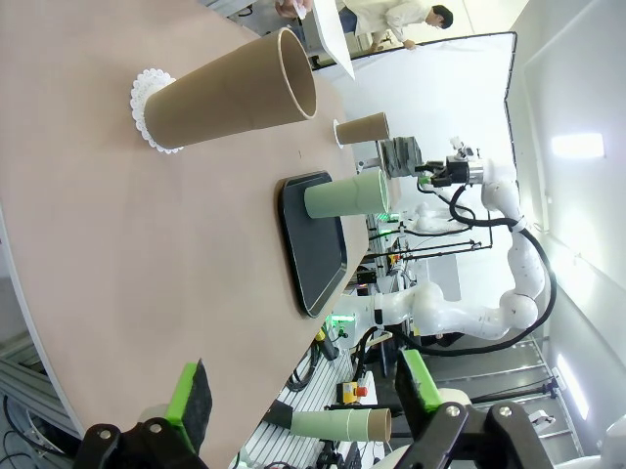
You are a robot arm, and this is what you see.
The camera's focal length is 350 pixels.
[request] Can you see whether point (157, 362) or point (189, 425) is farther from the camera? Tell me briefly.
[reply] Looks like point (157, 362).
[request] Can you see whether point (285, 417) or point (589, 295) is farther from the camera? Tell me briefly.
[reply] Looks like point (589, 295).
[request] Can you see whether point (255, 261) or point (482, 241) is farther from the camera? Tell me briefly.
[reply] Looks like point (482, 241).
